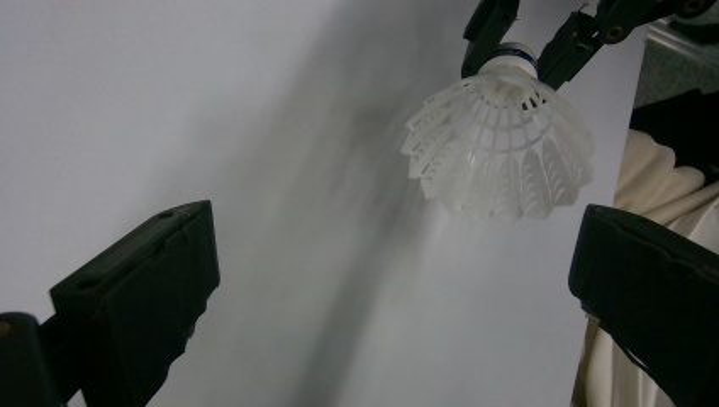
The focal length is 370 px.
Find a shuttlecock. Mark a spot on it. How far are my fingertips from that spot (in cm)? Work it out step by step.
Where the fingertips would meet: pixel (390, 228), depth ≈ 11.4 cm
Shuttlecock: pixel (497, 146), depth ≈ 14.9 cm
Ahead = object depth - fingertip depth = 14.9 - 11.4 = 3.5 cm
Right of the fingertips ≈ 4.6 cm
Down from the fingertips ≈ -3.1 cm
Total distance = sqrt(ahead^2 + right^2 + down^2) = sqrt(3.5^2 + 4.6^2 + (-3.1)^2) = 6.6 cm
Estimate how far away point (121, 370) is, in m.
0.058
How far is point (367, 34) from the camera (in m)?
0.237
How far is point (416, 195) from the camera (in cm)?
21.3
